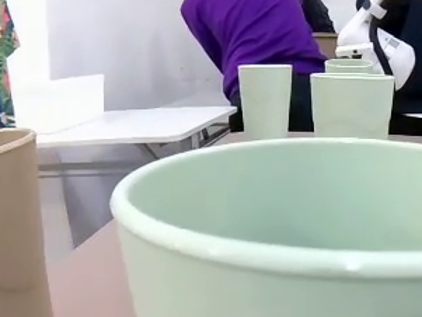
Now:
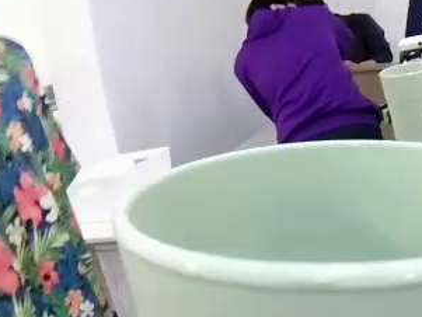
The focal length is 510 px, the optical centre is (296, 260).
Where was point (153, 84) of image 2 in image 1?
[95, 28]
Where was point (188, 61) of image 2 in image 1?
[133, 14]
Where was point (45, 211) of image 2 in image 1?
out of view
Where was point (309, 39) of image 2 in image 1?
out of view
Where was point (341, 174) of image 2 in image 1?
moved
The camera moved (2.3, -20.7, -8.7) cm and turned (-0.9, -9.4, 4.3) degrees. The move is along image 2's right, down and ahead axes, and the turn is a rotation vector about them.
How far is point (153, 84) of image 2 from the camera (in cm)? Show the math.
Same point in image 1: (95, 28)
Lens distortion: too large to triangulate
Depth ~ 224.8 cm
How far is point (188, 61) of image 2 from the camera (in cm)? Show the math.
Same point in image 1: (133, 14)
Lens distortion: too large to triangulate
Depth ~ 257.5 cm
